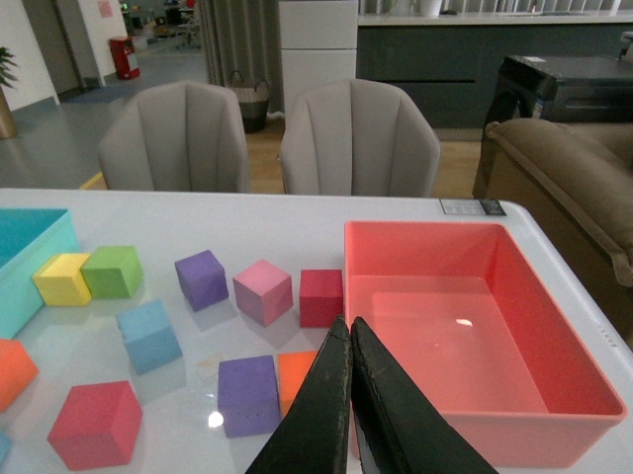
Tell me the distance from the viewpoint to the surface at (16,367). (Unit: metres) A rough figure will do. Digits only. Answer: 0.5
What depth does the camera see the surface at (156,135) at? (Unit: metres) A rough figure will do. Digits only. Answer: 1.2
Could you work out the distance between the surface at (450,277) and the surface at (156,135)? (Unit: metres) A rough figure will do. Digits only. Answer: 1.0
